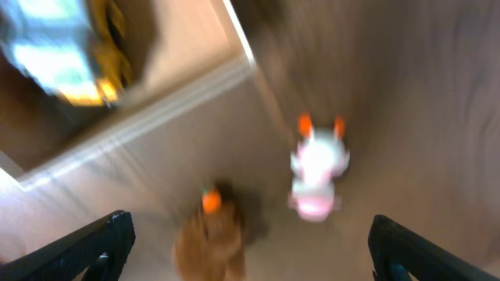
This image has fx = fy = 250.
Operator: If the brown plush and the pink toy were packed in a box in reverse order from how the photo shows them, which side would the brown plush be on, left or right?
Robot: right
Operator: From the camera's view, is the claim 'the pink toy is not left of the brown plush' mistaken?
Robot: no
